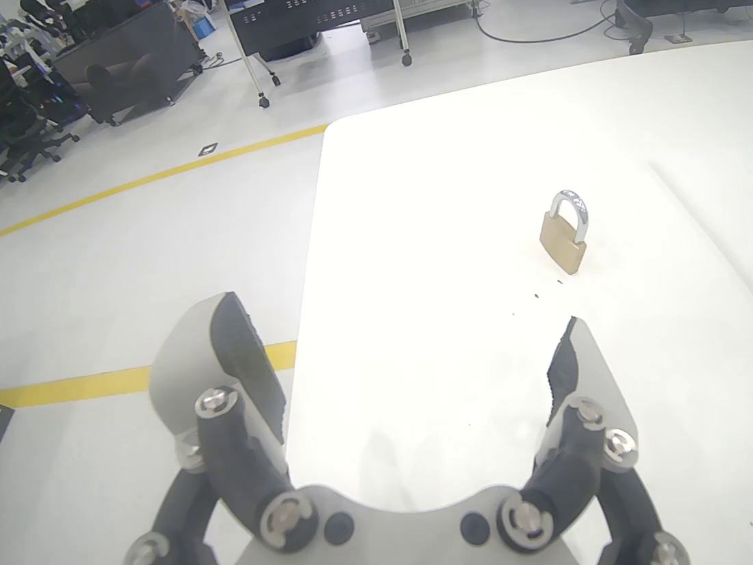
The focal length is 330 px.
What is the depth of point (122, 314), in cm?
146.1
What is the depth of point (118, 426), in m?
1.09
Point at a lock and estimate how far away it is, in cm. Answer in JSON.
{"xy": [565, 235], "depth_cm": 25.1}
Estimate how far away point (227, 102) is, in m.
2.71
